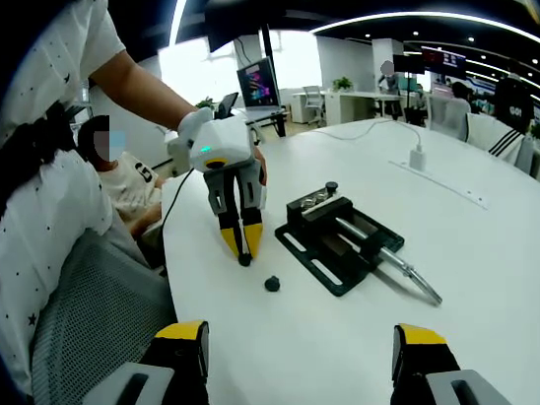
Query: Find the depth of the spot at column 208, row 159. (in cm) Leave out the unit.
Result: 23.3
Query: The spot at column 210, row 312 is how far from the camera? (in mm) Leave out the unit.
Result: 227
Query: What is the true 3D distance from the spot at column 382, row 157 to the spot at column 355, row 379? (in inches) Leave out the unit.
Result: 22.2
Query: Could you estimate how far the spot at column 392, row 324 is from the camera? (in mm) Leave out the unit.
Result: 165
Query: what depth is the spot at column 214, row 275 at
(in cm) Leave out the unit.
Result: 28.0
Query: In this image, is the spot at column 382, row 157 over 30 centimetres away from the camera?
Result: yes
